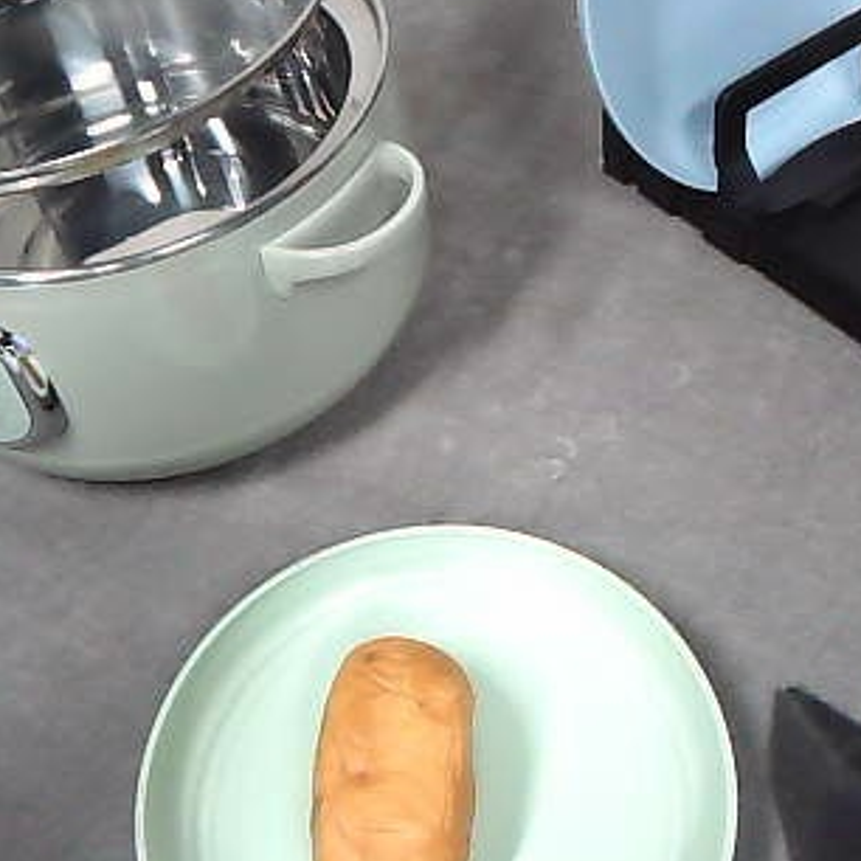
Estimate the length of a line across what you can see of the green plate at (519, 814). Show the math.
True span: about 19.8 cm
Edges: (139, 814), (735, 814)
Span in the image = 735 - 139 = 596 px
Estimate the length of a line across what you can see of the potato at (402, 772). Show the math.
True span: about 4.9 cm
Edges: (316, 772), (471, 772)
Span in the image = 471 - 316 = 155 px
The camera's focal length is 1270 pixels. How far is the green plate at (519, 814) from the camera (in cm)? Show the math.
Depth = focal length * true span / span in the image = 1270 * 19.8 / 596 = 42.2 cm
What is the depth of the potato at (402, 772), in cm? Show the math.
Depth = focal length * true span / span in the image = 1270 * 4.9 / 155 = 40.1 cm
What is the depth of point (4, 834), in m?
0.462
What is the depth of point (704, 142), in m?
0.582
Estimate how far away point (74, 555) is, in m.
0.536
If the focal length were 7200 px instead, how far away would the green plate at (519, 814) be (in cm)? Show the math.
Depth = focal length * true span / span in the image = 7200 * 19.8 / 596 = 239.2 cm
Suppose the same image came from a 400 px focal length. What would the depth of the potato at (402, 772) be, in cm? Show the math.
Depth = focal length * true span / span in the image = 400 * 4.9 / 155 = 12.6 cm
